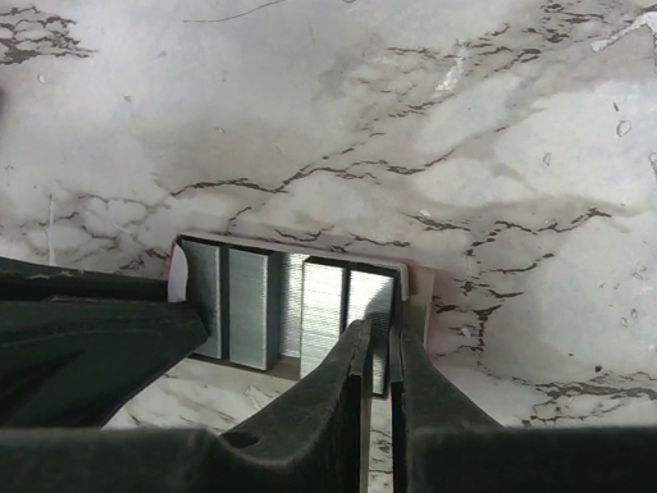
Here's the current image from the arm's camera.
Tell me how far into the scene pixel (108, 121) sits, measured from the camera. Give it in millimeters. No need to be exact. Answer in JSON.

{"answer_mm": 176}

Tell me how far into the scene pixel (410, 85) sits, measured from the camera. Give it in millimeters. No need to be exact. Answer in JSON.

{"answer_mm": 140}

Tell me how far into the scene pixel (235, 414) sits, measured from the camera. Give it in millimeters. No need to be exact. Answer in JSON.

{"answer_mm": 188}

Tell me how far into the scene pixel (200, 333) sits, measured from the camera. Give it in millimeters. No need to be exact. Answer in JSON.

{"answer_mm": 169}

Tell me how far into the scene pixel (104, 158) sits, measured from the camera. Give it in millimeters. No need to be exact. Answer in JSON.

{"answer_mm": 180}

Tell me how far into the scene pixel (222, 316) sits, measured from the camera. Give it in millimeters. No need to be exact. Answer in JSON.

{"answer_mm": 169}

